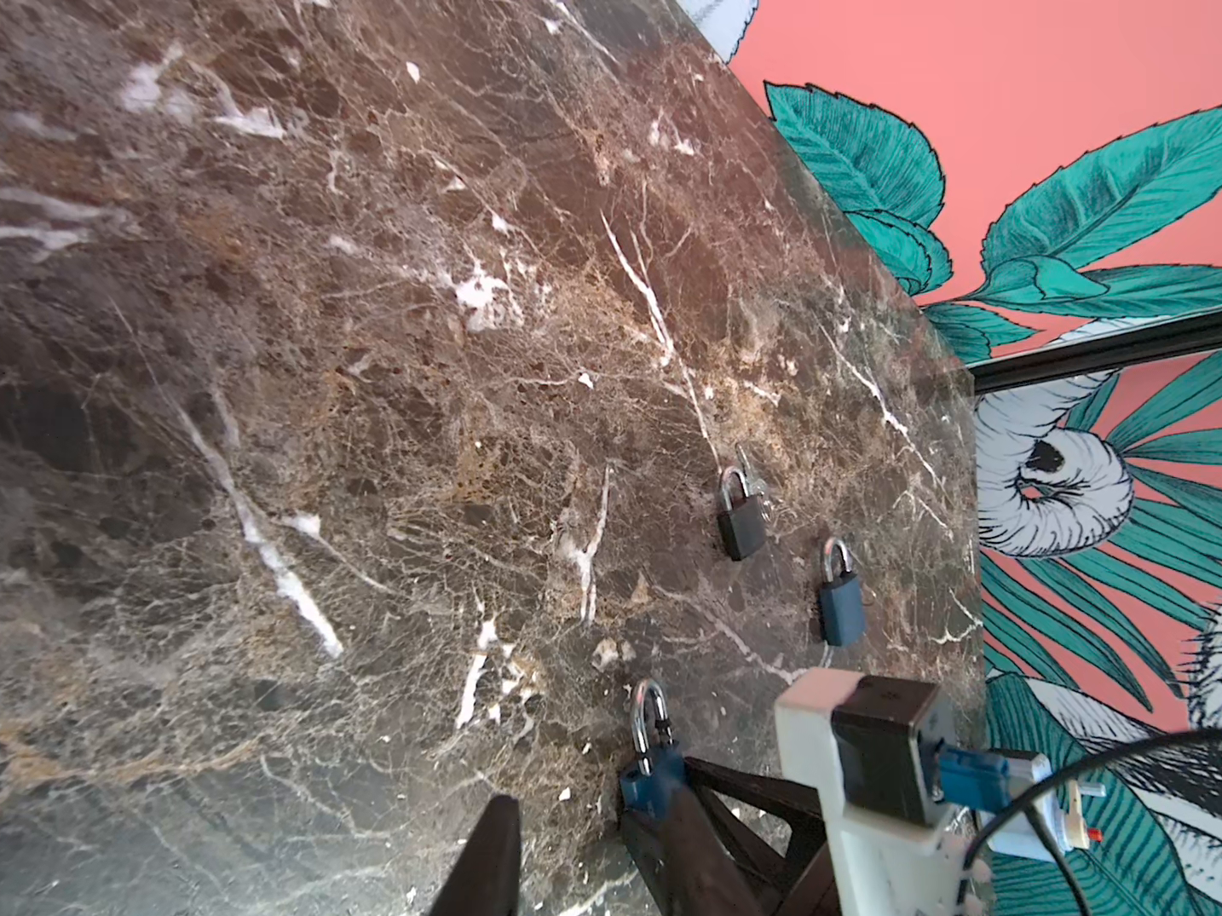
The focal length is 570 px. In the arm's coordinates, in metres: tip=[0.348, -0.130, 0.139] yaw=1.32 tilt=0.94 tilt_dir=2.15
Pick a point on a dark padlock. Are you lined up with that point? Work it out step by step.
Dark padlock: at (842, 590)
Where the gripper would land if lowered vertically: (312, 716)
Offset right in the image ≈ 0.347 m
Offset up in the image ≈ 0.039 m
Image right, in the arm's axes = (cos(yaw), sin(yaw)) = (cos(1.32), sin(1.32)) = (0.248, 0.969)
Image up, in the arm's axes = (-sin(yaw), cos(yaw)) = (-0.969, 0.248)
Move = offset right × image right + offset up × image up = 0.347 × (0.248, 0.969) + 0.039 × (-0.969, 0.248) = (0.048, 0.346) m
Goal = tip + move = (0.348, -0.130) + (0.048, 0.346) = (0.396, 0.216) m
Length of the move = √(0.048² + 0.346²) = 0.349 m
Lined up (within 0.02 m)? 0.349 ≥ 0.02, so no
